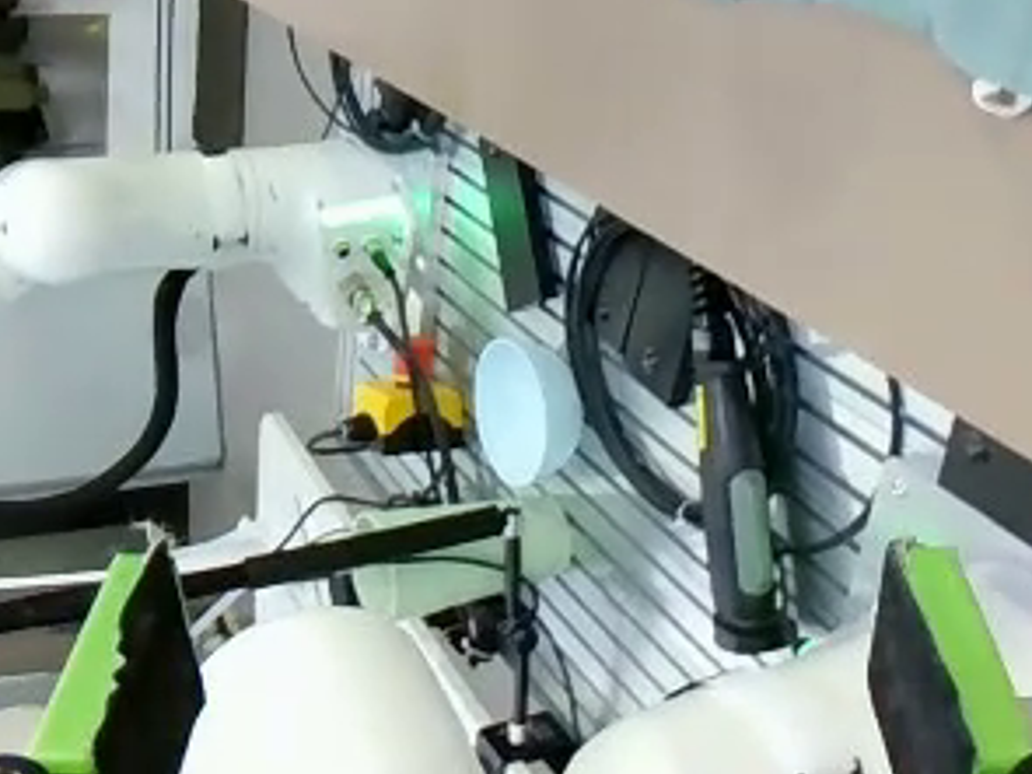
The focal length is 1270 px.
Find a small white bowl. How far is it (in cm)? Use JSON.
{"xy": [522, 387], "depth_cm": 94.1}
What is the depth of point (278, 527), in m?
1.439
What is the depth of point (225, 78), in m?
4.277
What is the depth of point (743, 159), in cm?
53.9
